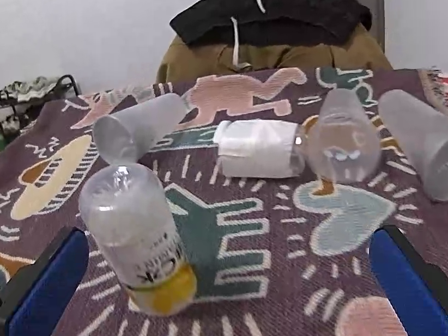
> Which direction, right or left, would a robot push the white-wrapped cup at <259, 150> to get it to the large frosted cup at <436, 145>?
right
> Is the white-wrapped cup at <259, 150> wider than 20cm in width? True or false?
False.
